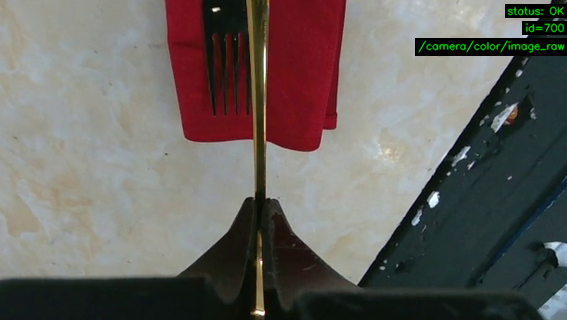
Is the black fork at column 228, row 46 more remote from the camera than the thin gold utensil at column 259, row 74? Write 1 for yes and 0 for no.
1
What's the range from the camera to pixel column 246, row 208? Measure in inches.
5.4 inches
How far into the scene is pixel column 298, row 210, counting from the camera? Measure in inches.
10.1 inches
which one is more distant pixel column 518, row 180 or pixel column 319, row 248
pixel column 319, row 248
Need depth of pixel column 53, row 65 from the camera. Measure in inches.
8.3 inches
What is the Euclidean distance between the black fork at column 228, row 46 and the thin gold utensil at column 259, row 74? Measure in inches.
2.4 inches
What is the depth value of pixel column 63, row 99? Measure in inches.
8.7 inches
